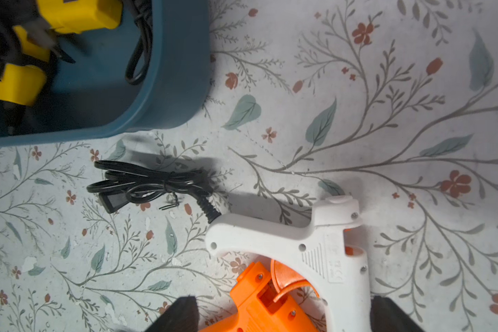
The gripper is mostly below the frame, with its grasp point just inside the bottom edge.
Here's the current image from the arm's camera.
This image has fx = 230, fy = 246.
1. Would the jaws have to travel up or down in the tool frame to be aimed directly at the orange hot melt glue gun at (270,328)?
The gripper should go down.
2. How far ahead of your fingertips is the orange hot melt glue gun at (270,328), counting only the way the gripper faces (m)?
Still 0.040 meters.
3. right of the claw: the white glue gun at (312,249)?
yes
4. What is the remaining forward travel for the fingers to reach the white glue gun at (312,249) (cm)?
5.3 centimeters forward.
